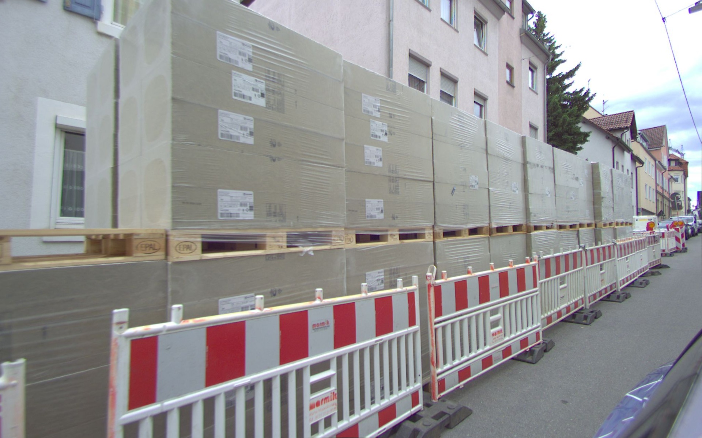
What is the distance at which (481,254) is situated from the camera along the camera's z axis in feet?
13.4

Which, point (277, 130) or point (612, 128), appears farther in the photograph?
point (612, 128)

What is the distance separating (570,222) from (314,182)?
5740 millimetres

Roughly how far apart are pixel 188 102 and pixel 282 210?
0.74 metres

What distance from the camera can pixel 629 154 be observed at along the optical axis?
3073 centimetres

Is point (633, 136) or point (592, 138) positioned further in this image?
point (633, 136)

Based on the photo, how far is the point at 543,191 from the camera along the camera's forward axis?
548 cm

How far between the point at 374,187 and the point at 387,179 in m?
0.16

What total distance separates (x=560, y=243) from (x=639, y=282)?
405 cm

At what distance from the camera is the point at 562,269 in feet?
16.9

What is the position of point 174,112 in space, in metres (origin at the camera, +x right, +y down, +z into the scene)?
(-0.82, -0.47, 1.72)

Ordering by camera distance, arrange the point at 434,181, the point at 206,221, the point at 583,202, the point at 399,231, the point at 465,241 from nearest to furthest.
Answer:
the point at 206,221
the point at 399,231
the point at 434,181
the point at 465,241
the point at 583,202

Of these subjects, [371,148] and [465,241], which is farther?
[465,241]

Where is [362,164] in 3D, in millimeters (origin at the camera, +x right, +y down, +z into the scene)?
(127, -374, 2782)

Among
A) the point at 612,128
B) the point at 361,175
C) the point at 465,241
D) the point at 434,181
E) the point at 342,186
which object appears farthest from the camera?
the point at 612,128

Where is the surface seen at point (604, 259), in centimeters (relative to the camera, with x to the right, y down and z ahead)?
(465, 78, 654)

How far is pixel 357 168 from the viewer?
274cm

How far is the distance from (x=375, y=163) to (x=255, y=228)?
4.04ft

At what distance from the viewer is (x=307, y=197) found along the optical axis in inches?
92.1

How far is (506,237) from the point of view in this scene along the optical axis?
4.59m

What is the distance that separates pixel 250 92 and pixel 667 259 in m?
16.7

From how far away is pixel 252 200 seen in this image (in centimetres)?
200

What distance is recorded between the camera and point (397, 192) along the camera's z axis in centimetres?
307
